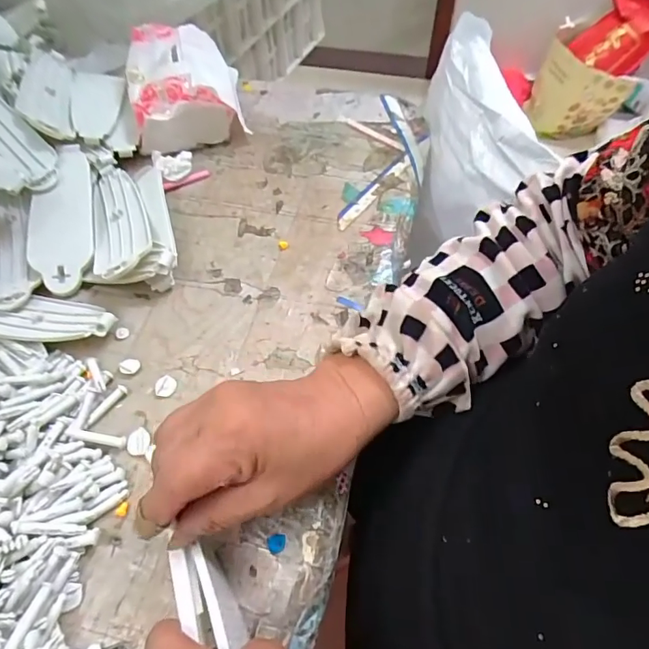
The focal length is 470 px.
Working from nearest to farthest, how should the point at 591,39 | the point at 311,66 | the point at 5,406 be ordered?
the point at 5,406
the point at 591,39
the point at 311,66

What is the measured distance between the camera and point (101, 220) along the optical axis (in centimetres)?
42.9

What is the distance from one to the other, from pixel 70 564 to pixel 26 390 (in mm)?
129

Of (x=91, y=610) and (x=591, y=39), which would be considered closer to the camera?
(x=91, y=610)

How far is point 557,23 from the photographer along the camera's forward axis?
208.7 centimetres

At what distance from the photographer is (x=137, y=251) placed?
39.1 cm

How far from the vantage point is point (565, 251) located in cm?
27.9

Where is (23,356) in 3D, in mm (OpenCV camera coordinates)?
(-233, 25, 362)

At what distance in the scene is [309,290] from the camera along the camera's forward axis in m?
0.400

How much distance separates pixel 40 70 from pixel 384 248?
43.3cm

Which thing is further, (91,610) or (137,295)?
(137,295)

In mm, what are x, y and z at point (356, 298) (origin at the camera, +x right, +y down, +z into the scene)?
(27, -22, 393)

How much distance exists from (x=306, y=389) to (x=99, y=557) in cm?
17.4

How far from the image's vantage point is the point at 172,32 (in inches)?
20.22

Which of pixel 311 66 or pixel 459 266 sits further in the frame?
pixel 311 66

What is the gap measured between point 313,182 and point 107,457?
0.314 meters

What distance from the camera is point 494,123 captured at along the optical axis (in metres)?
0.412

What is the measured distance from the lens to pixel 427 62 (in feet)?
6.762

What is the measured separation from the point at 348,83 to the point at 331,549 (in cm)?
214.6

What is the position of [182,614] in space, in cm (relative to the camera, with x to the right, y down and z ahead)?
(-7.2, 14.7, 23.8)

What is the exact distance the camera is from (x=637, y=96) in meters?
1.663

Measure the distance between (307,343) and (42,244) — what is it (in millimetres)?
250

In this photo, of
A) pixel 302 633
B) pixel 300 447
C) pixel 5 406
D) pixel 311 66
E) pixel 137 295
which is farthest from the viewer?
pixel 311 66
